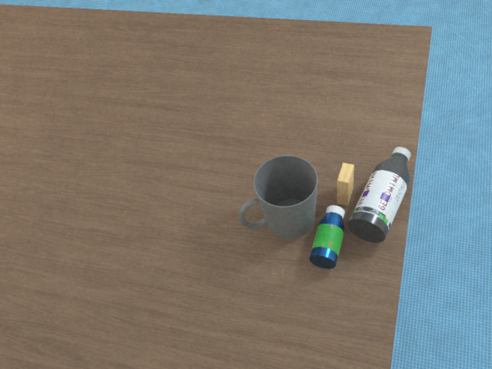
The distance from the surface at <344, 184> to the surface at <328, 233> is 8.6 centimeters.
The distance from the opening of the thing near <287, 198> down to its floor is 11.0 centimeters.
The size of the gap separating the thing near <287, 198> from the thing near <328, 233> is 1.1 centimeters.
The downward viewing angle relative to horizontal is 53 deg.
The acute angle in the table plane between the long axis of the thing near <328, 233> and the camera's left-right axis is 72 deg.
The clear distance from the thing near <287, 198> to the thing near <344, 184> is 3.8 centimeters.
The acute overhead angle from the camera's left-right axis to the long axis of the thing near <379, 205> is 61 deg.
